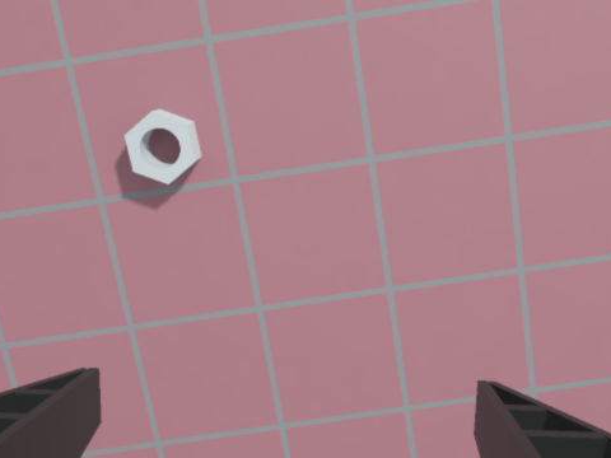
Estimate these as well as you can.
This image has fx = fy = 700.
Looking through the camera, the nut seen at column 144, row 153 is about 218 mm away.
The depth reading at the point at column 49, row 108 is 222 mm.
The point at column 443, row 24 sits 211 mm from the camera.
